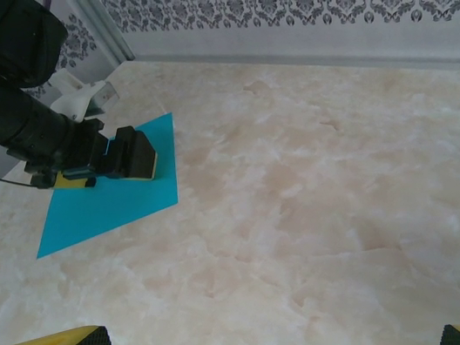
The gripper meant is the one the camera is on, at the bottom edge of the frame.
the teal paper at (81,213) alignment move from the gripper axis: 256 millimetres left and 126 millimetres down
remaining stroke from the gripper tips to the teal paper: 339 millimetres
